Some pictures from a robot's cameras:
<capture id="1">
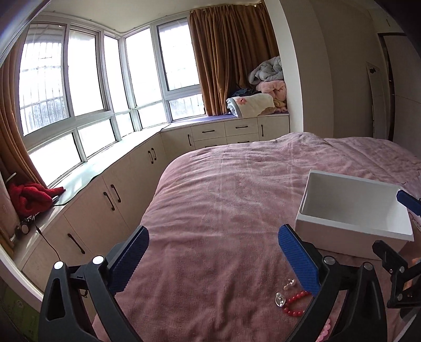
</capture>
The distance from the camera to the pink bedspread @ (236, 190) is fifty-two centimetres.
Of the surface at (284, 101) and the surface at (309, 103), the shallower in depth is the surface at (309, 103).
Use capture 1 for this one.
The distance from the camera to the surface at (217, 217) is forty-two centimetres.
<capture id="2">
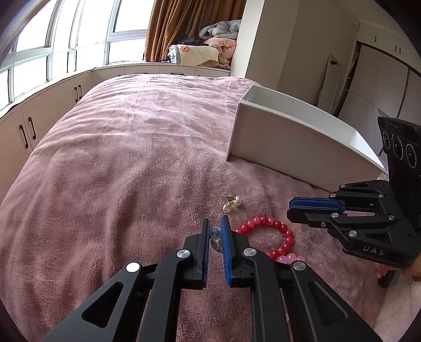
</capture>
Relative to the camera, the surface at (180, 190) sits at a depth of eighteen centimetres.
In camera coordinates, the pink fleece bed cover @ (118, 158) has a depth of nineteen centimetres.
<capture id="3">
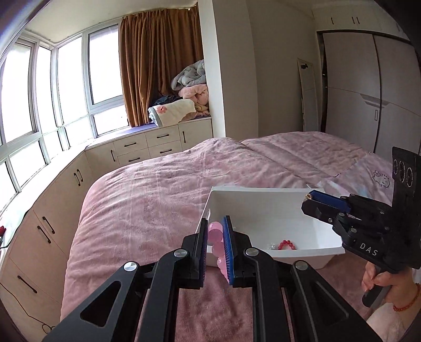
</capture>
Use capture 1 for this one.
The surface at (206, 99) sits one hundred ninety-three centimetres from the camera.
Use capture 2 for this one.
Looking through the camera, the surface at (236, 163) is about twenty-five centimetres away.
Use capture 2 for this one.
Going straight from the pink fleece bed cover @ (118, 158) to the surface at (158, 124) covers eleven centimetres.
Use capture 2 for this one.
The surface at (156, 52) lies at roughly one hundred thirty-six centimetres from the camera.
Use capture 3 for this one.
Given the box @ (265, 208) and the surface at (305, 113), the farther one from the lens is the surface at (305, 113).
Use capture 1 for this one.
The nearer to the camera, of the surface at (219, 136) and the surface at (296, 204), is the surface at (296, 204).
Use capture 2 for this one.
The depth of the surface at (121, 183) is sixteen centimetres.
